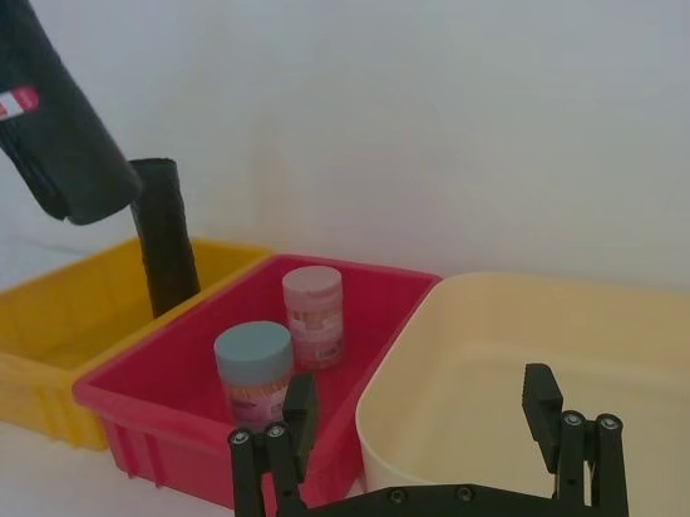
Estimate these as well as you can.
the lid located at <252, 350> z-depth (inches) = 12.2
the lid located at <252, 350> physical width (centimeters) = 4.7
